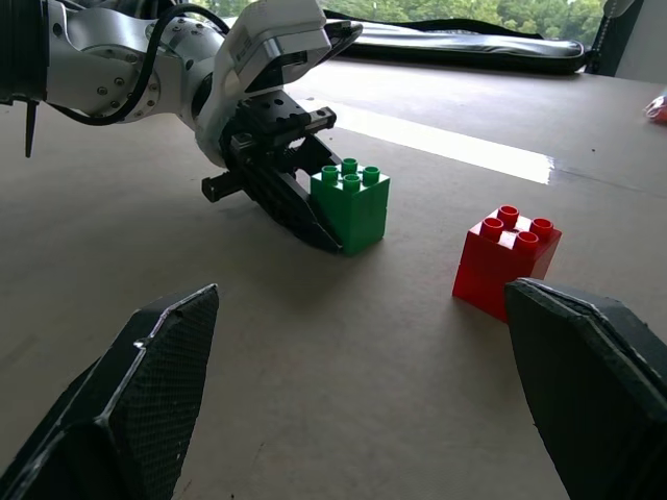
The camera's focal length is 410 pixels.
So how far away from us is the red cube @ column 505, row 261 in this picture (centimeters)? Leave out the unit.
17.9
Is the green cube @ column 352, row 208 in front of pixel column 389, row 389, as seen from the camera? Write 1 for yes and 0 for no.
0
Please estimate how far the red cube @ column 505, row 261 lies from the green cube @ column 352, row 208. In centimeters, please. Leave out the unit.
8.0
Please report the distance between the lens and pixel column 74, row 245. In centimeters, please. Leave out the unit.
23.5
